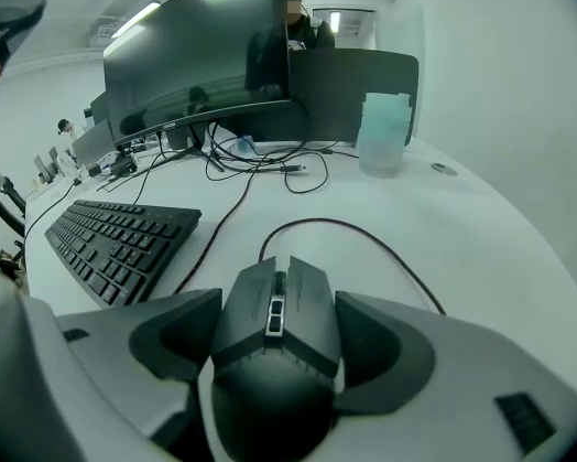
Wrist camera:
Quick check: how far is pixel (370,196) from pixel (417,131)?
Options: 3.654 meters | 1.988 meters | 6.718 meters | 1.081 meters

1.988 meters

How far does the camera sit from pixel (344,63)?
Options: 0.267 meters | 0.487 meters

0.267 meters

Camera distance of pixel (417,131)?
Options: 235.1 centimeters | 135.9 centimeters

135.9 centimeters

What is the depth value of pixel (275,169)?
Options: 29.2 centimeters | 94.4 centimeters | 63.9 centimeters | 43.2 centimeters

29.2 centimeters

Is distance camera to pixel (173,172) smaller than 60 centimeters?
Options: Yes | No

Yes

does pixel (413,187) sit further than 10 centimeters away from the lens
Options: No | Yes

Yes

